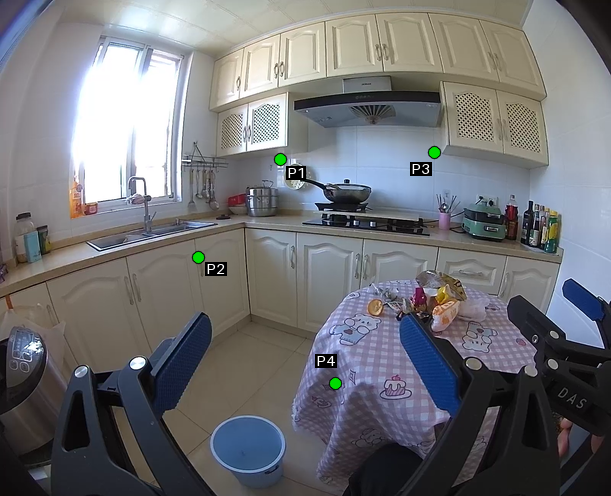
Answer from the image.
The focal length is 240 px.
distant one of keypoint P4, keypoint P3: Keypoint P3.
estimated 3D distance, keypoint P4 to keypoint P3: 1.6 meters.
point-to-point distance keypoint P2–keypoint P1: 1.2 meters.
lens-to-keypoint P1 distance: 2.0 meters.
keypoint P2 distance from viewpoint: 1.2 meters.
